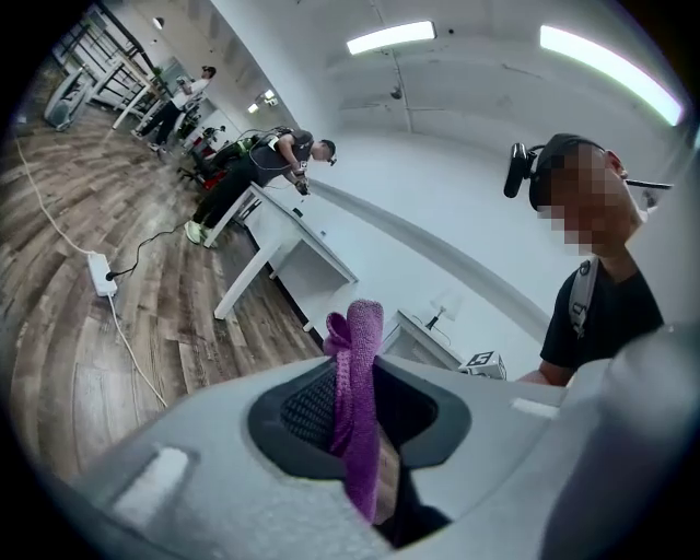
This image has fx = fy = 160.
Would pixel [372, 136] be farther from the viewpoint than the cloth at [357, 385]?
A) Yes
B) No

A

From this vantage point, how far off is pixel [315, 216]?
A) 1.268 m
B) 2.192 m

B

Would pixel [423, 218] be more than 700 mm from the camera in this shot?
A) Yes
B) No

A

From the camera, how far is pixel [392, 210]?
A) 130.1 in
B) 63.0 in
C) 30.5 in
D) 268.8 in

B

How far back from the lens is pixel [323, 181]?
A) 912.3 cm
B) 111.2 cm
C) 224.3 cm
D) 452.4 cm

C

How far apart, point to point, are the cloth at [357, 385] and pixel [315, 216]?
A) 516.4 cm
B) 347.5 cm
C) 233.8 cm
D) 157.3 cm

C

